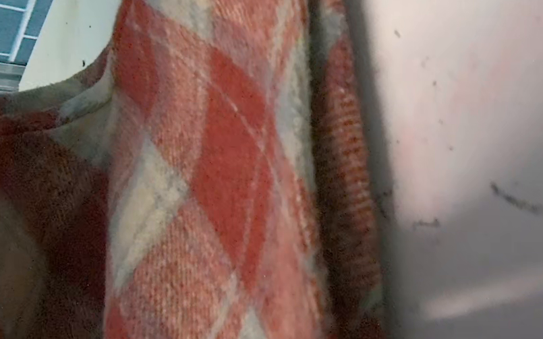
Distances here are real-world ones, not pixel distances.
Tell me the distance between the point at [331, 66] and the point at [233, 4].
3.8 centimetres

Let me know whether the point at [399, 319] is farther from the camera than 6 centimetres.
yes

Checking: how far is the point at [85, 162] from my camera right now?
20.7 centimetres

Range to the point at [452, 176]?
8.4 centimetres

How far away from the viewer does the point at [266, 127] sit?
10.8 centimetres

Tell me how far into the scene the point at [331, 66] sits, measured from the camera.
9.6 centimetres

